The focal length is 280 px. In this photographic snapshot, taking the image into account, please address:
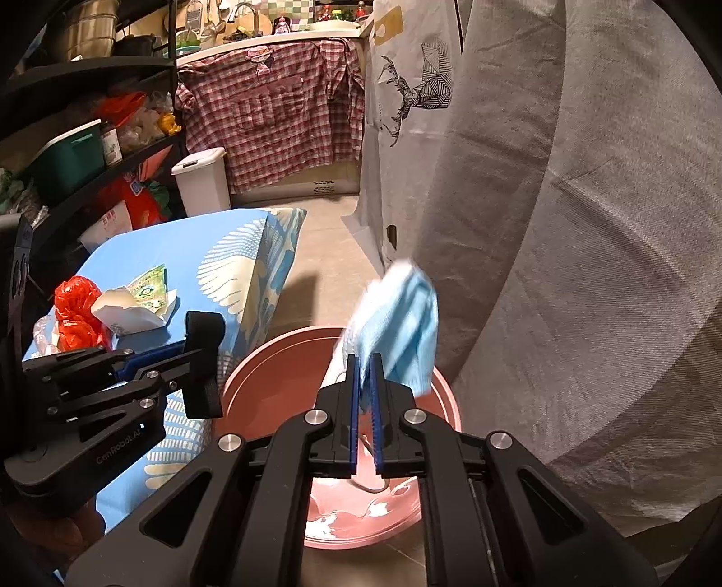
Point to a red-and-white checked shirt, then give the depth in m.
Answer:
(270, 113), 0.940 m

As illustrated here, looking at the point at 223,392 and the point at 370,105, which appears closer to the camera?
the point at 223,392

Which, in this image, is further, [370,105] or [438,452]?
[370,105]

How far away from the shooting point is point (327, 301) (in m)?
0.780

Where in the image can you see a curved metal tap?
[232, 13]

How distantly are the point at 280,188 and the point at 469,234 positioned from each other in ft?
3.897

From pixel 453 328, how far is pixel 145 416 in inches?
13.31

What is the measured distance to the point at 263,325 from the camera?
39.3 centimetres

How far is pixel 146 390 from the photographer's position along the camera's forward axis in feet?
0.309

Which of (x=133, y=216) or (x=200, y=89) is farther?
(x=200, y=89)

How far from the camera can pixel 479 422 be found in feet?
0.927

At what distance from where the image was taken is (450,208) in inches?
10.85

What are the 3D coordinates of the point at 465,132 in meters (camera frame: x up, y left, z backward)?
(0.160, -0.102, -0.224)

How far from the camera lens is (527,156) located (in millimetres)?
190

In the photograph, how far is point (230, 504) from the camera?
0.046 meters

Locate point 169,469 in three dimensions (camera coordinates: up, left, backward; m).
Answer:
(-0.147, 0.163, -0.158)

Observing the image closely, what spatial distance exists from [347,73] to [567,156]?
3.542 ft

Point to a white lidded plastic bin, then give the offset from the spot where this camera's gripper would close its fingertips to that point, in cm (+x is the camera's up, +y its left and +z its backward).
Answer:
(201, 180), offset (49.1, 62.8, -75.9)

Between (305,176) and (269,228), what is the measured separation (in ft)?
2.855

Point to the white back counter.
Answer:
(292, 36)

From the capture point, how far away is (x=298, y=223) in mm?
634
